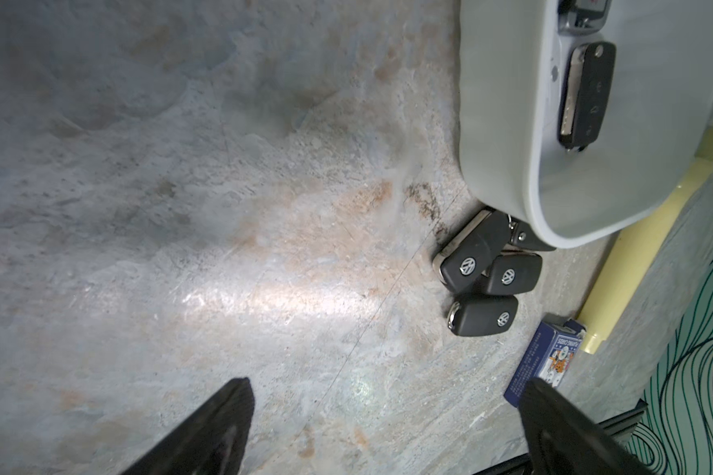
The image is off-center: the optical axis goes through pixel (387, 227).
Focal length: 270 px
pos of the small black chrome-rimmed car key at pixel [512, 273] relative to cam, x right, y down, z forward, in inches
[3.9, 1.1, 8.4]
